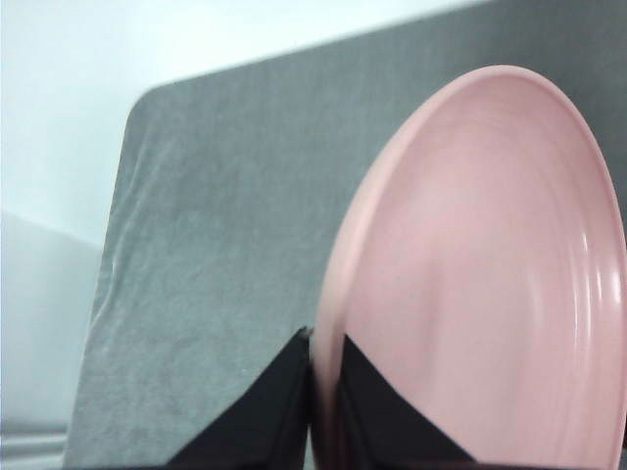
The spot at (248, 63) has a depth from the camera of 61.1 cm.
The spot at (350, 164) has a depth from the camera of 50.6 cm.
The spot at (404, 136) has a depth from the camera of 13.8 cm.
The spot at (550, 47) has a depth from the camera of 45.8 cm.
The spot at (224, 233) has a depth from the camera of 54.3 cm.
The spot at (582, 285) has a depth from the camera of 22.6 cm.
